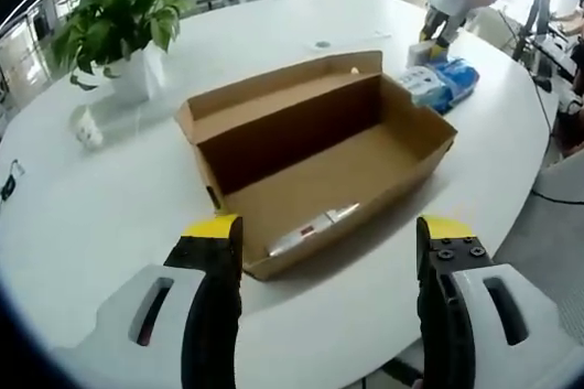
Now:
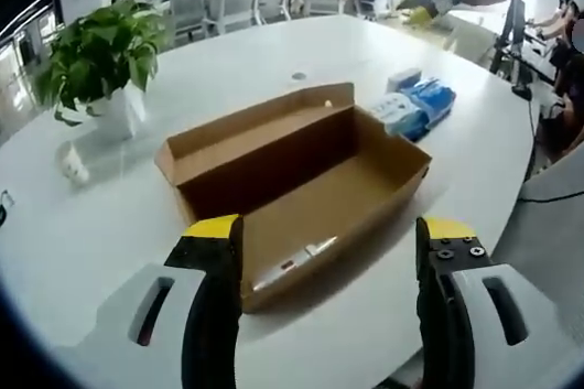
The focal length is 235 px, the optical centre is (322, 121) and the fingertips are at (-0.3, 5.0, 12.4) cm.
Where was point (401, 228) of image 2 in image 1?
[423, 200]
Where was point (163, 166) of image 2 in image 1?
[183, 124]
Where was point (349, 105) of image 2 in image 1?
[377, 72]
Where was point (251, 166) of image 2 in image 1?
[274, 128]
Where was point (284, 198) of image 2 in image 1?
[308, 162]
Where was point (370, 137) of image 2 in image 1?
[397, 106]
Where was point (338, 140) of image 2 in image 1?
[364, 107]
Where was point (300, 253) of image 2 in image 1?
[320, 218]
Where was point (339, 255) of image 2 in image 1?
[361, 223]
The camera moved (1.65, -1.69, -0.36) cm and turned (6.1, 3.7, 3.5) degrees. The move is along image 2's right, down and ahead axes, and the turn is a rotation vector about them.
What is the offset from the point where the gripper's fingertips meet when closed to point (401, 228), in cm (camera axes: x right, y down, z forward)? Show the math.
In image 1: (423, 200)
Lens distortion: too large to triangulate
Estimated depth ≈ 29.4 cm
Right of the camera ≈ 11.2 cm
Down from the camera ≈ 15.3 cm
From the fingertips = (right, down, depth) − fingertips = (11.2, 15.3, 29.4) − (-0.3, 5.0, 12.4) = (11.5, 10.3, 17.0) cm
If I closed now, would that point be between the fingertips? no
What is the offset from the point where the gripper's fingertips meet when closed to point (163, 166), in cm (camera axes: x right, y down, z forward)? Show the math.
In image 1: (183, 124)
Lens distortion: too large to triangulate
Estimated depth ≈ 24.0 cm
Right of the camera ≈ -20.0 cm
Down from the camera ≈ 5.8 cm
From the fingertips = (right, down, depth) − fingertips = (-20.0, 5.8, 24.0) − (-0.3, 5.0, 12.4) = (-19.7, 0.8, 11.6) cm
If I closed now, would that point be between the fingertips? no
